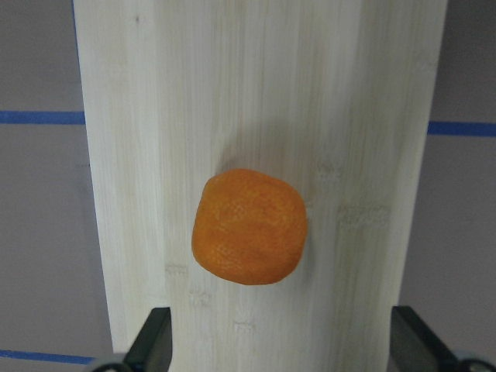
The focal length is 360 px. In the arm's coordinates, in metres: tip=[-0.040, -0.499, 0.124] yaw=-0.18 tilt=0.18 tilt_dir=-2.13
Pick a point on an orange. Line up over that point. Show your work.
Orange: pixel (250, 222)
Going straight down, the gripper lands at: (277, 261)
Offset right in the image ≈ -0.016 m
Offset up in the image ≈ 0.022 m
Image right, in the arm's axes = (cos(yaw), sin(yaw)) = (cos(-0.18), sin(-0.18)) = (0.984, -0.179)
Image up, in the arm's axes = (-sin(yaw), cos(yaw)) = (0.179, 0.984)
Move = offset right × image right + offset up × image up = -0.016 × (0.984, -0.179) + 0.022 × (0.179, 0.984) = (-0.012, 0.025) m
New position = tip + move = (-0.040, -0.499) + (-0.012, 0.025) = (-0.052, -0.474) m
Distance to move = √((-0.012)² + 0.025²) = 0.028 m
Lined up to begin with (within 0.02 m)? 0.028 ≥ 0.02, so no
